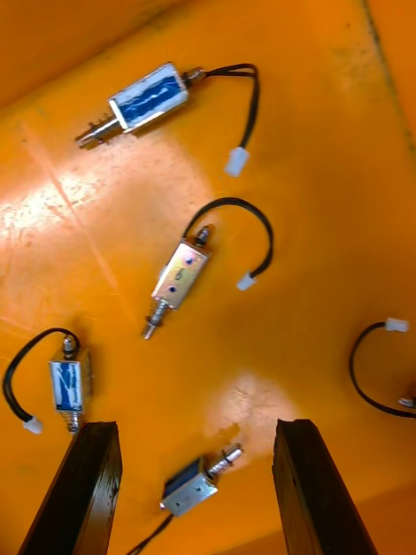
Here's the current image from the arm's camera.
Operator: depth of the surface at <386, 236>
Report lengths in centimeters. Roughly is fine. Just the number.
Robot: 16
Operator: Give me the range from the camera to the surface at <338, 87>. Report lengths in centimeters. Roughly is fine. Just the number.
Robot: 15
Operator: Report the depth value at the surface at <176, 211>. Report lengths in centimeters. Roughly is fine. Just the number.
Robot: 16
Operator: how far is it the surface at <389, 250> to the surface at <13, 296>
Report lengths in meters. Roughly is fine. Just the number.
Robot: 0.19
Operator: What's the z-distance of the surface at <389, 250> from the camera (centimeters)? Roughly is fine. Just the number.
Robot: 17
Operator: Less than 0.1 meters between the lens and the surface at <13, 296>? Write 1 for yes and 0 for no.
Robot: 0
